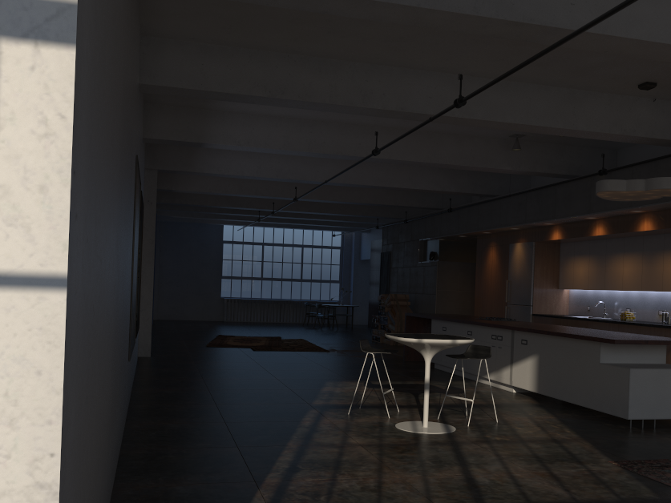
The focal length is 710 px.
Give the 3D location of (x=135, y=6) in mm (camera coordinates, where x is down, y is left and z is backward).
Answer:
(-1922, 1573, -5697)

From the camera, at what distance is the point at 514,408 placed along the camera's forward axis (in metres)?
8.63

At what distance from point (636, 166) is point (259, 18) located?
607 centimetres

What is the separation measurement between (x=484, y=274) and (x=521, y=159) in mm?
4376

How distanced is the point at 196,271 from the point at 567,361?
19217 mm

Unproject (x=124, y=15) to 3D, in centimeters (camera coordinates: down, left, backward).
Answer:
(-136, 122, -419)

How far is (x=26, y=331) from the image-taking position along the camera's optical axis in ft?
5.91

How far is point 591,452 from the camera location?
632 cm

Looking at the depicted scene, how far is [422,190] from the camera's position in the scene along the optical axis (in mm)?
14580

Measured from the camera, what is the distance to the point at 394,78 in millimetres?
8232

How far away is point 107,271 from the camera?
3454 millimetres

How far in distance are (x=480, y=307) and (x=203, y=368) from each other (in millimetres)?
6905

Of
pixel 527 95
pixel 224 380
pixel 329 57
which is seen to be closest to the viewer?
pixel 329 57

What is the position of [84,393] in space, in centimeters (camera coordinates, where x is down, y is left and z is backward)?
(49, 86, -242)

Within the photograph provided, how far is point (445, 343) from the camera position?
6.92 meters

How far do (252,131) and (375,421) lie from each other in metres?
5.14

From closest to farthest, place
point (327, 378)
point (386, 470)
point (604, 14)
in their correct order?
point (604, 14) < point (386, 470) < point (327, 378)

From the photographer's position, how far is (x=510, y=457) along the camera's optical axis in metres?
6.03

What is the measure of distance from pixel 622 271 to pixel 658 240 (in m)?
0.99

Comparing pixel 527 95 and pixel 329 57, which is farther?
pixel 527 95

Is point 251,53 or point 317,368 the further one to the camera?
point 317,368

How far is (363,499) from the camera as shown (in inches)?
184

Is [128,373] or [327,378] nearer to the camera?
[128,373]
